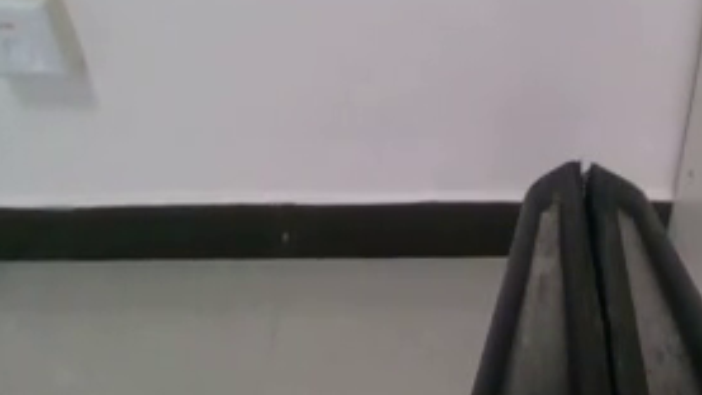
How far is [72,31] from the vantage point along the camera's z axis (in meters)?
0.656

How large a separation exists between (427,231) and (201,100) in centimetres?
21.5

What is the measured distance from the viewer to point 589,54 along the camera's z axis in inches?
24.37

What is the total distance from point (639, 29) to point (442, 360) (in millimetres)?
311

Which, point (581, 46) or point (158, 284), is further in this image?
point (158, 284)

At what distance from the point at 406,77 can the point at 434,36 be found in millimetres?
41

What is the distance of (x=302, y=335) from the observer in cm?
71.2

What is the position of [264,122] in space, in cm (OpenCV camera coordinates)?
(-6.6, -6.0, 68.8)

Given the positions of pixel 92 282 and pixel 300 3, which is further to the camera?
pixel 92 282

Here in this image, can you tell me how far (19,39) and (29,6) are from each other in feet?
0.094

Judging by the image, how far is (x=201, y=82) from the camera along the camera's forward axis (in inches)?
26.43

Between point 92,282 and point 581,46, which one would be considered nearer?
point 581,46

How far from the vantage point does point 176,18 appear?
25.25 inches

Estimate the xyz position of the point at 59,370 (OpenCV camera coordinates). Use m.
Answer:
(-0.232, 0.142, 0.718)

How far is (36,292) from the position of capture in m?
0.777

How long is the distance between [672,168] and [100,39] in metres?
0.467

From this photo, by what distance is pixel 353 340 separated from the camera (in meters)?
0.704

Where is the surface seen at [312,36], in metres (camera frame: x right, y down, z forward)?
(-0.026, -0.121, 0.638)

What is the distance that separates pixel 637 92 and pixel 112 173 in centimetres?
43.8

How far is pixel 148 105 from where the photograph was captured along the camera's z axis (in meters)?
0.689

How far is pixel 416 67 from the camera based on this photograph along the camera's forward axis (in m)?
0.643
